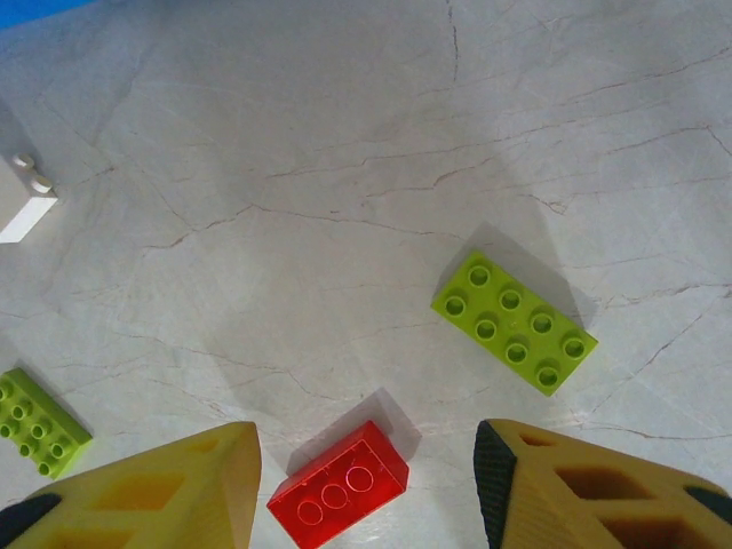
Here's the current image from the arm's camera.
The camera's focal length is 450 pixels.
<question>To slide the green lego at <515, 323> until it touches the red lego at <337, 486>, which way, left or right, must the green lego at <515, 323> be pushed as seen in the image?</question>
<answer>Left.</answer>
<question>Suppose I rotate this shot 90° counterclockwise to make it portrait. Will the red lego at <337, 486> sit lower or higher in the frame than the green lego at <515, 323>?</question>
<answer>Lower.</answer>
